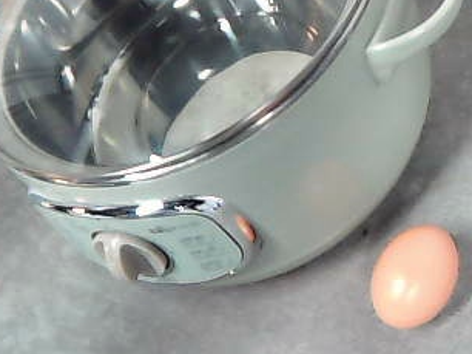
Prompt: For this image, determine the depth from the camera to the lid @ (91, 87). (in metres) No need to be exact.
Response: ~0.45 metres.

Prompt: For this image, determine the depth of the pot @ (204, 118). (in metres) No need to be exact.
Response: ~0.46 metres.

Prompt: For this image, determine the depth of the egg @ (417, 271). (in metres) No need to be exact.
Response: ~0.36 metres.

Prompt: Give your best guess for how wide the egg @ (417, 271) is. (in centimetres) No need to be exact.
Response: ~4 centimetres.

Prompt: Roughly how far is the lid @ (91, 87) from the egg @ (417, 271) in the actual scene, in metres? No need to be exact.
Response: ~0.24 metres.

